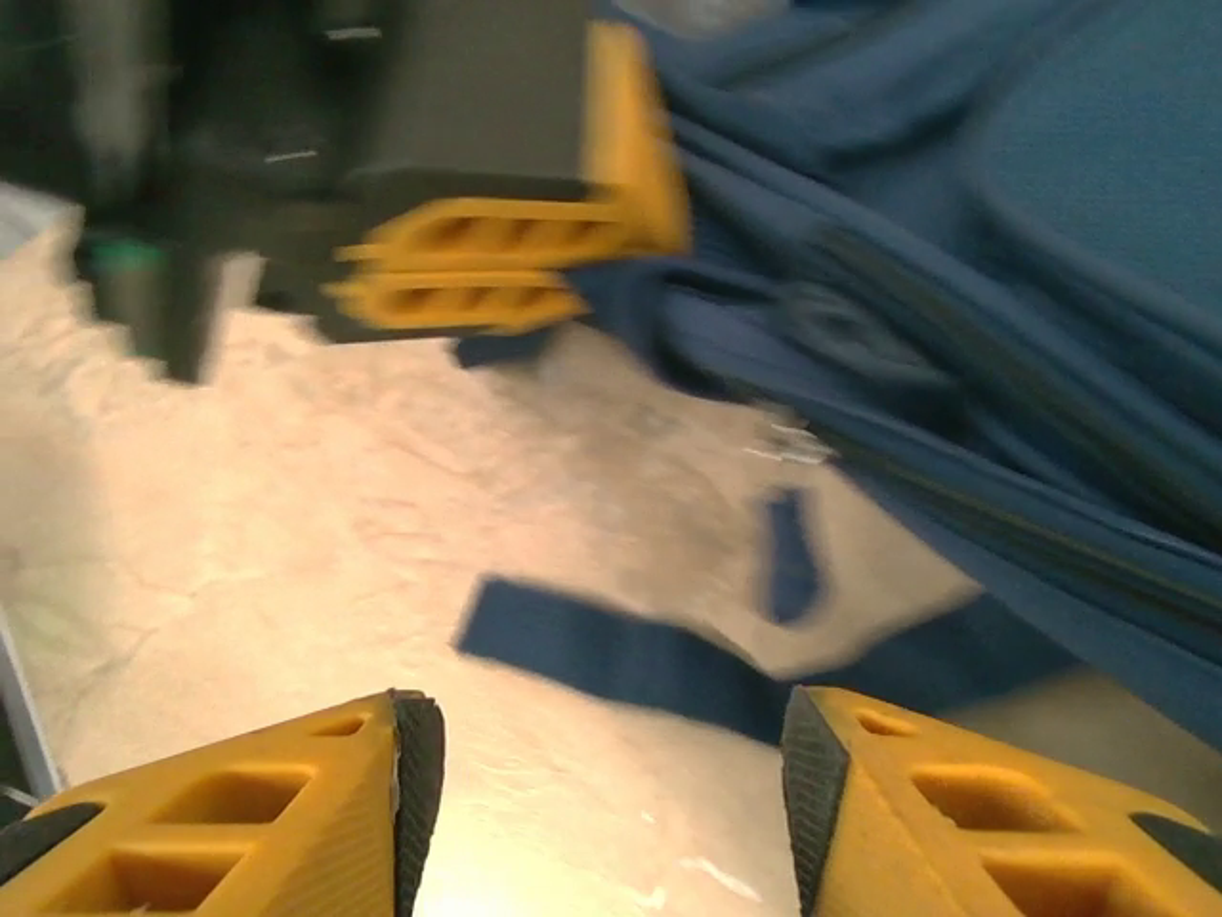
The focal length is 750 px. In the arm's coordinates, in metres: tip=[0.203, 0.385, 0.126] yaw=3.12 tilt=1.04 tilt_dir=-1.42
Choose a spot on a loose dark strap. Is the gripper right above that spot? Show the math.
Loose dark strap: at (611, 660)
Going straight down, the gripper lands at: (736, 817)
Gap right in the image ≈ -0.032 m
Gap up in the image ≈ 0.041 m
Image right, in the arm's axes = (cos(yaw), sin(yaw)) = (cos(3.12), sin(3.12)) = (-1.000, 0.022)
Image up, in the arm's axes = (-sin(yaw), cos(yaw)) = (-0.022, -1.000)
Move = gap right · image right + gap up · image up = -0.032 · (-1.000, 0.022) + 0.041 · (-0.022, -1.000) = (0.031, -0.042) m
Goal = tip + move = (0.203, 0.385) + (0.031, -0.042) = (0.234, 0.343) m
Distance to move = √(0.031² + (-0.042)²) = 0.052 m
Lined up (within 0.02 m)? 0.052 ≥ 0.02, so no
